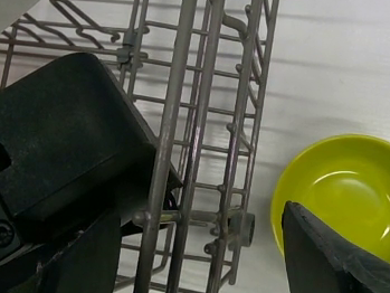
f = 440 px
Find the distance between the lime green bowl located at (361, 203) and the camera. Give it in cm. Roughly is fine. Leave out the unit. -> 34
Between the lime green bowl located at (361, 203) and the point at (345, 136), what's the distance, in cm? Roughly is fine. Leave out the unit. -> 6
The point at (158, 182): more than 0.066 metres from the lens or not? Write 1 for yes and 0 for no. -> 1
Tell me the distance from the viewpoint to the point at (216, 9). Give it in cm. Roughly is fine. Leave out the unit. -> 18
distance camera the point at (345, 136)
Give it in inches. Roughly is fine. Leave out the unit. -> 13
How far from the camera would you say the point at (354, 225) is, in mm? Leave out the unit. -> 337
